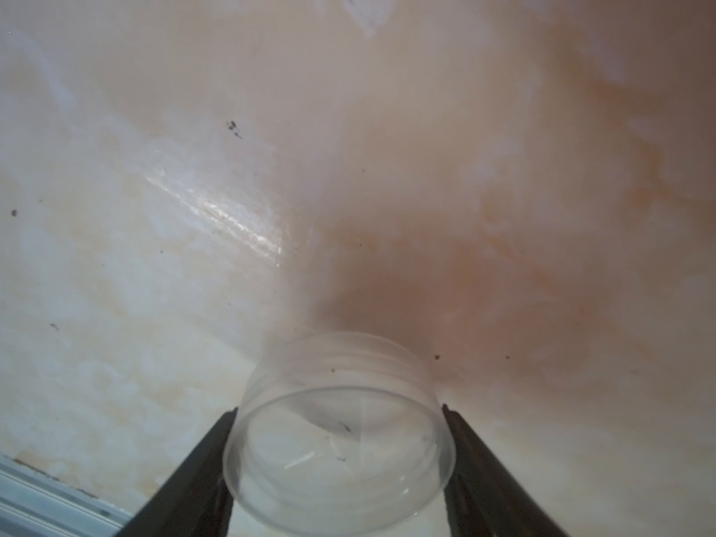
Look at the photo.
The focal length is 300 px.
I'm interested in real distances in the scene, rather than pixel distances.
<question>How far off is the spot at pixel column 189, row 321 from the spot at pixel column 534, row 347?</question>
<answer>Around 0.121 meters</answer>
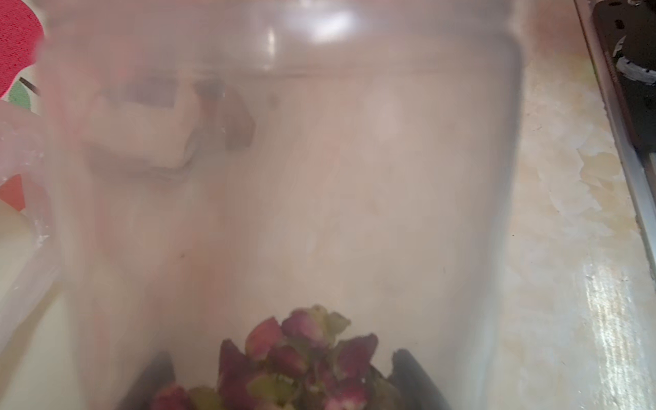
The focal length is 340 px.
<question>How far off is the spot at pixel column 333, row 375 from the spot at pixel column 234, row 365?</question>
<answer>Around 0.067 meters</answer>
